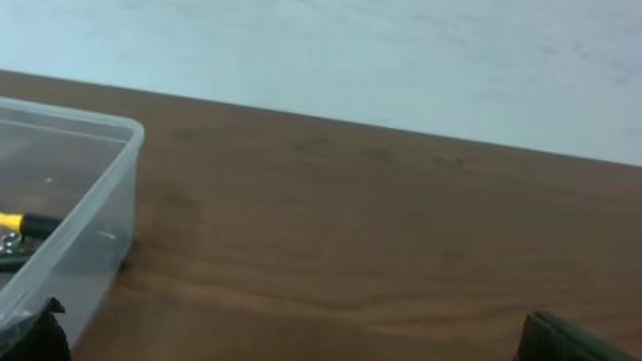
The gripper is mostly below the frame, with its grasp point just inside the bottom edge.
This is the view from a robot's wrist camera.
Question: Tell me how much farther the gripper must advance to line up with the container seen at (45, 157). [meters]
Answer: 0.241

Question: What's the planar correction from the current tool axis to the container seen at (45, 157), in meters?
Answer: left 0.176, down 0.056

